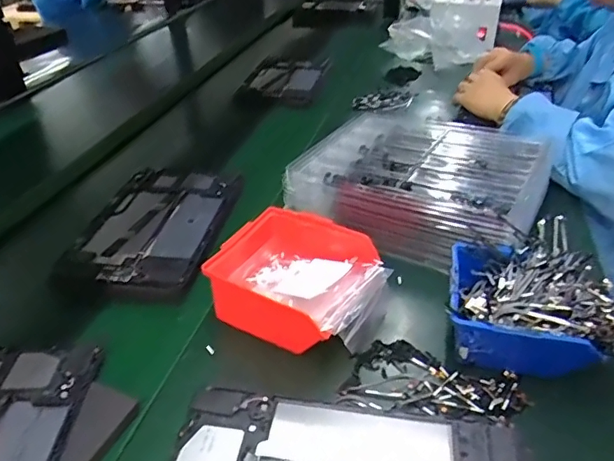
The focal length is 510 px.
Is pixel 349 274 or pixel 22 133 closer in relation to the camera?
pixel 349 274

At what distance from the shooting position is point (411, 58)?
1051 millimetres

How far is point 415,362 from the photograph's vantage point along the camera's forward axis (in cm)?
45.9

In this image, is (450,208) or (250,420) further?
(450,208)

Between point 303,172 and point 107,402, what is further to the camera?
point 303,172

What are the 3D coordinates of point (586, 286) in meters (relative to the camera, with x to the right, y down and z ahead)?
(0.247, 0.050, 0.455)

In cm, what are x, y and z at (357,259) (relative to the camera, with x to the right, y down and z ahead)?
(5.0, 2.9, 51.0)

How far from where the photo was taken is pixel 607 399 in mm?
421

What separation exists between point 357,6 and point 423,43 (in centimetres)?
41.9

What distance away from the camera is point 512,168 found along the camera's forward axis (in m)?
0.593

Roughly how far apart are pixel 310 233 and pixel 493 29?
28.74 inches

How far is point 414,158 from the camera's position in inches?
24.51

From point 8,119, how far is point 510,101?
92.7 centimetres

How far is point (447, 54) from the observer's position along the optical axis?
100.0 cm

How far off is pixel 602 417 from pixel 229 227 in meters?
0.612

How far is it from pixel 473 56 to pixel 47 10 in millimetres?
1305

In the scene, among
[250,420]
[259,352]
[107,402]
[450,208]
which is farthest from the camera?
[450,208]

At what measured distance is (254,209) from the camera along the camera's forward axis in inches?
34.29

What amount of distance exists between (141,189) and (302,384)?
363 millimetres

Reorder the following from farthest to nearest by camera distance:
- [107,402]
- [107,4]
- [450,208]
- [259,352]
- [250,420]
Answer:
[107,4], [450,208], [259,352], [107,402], [250,420]

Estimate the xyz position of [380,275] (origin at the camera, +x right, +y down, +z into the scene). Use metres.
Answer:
(0.069, 0.043, 0.487)

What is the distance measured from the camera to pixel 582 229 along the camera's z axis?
0.664 metres

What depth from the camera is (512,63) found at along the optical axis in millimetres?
863
